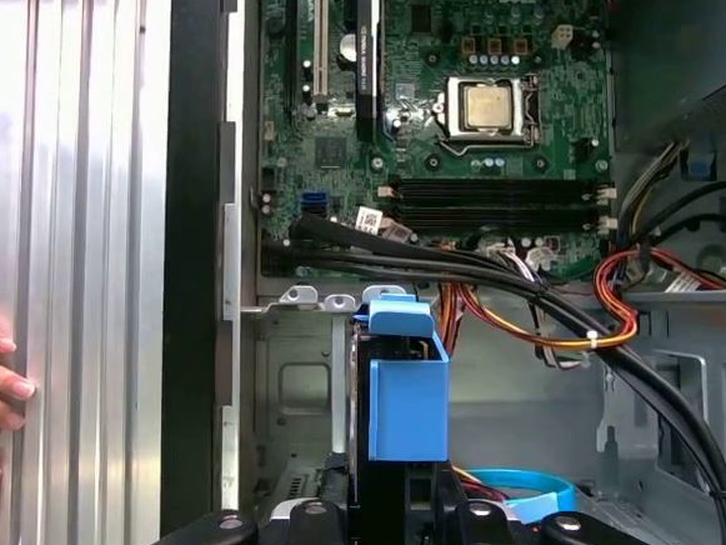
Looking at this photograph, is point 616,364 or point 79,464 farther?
point 79,464

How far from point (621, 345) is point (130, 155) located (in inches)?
13.52

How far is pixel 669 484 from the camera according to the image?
0.28 m

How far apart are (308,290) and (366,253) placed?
0.08 meters

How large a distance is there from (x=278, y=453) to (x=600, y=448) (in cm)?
20.6

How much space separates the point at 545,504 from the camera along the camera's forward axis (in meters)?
0.17

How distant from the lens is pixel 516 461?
13.57 inches

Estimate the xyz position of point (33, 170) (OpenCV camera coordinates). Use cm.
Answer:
(-24.1, -7.4, 35.7)

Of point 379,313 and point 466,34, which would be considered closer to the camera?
point 379,313

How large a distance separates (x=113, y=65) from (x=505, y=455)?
1.315 ft

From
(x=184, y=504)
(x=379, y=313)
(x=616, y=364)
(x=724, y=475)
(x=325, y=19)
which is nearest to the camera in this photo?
(x=379, y=313)

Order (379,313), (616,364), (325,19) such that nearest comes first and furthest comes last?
(379,313), (616,364), (325,19)

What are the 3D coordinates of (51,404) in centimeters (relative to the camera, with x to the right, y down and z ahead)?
(-22.1, 9.4, 34.6)

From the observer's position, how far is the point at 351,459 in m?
0.13

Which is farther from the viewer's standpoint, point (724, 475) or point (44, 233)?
point (44, 233)

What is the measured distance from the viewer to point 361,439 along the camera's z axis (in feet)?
0.41

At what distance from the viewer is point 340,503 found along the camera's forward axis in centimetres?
11.7

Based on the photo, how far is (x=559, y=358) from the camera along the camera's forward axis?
1.018ft

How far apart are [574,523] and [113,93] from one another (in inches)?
15.38

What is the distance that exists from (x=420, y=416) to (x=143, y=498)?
1.005ft

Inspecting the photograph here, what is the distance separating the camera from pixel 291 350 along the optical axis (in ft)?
1.14

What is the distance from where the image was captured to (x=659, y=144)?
338 mm

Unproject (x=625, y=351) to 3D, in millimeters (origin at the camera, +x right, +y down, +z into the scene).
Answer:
(135, 41, 253)
